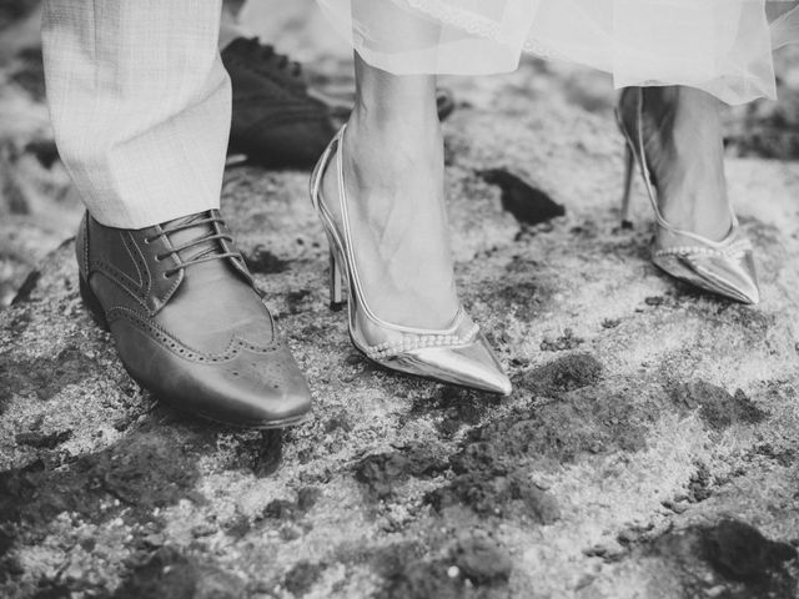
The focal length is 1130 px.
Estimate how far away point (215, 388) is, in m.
0.75
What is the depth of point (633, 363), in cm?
87.1
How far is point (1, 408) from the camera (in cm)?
82.2
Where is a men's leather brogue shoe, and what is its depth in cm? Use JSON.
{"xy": [191, 320], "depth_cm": 79.0}
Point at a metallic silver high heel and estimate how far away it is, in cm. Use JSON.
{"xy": [388, 337], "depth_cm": 81.9}
